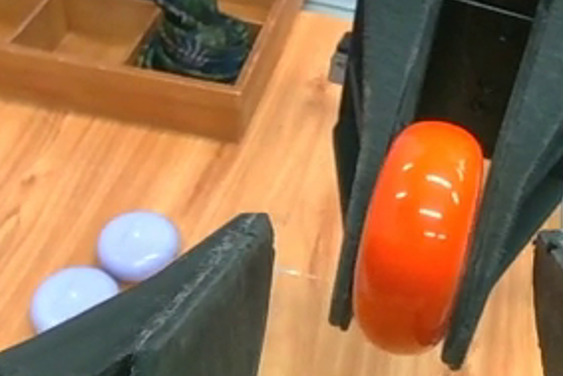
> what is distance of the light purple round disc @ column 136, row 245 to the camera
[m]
0.474 m.
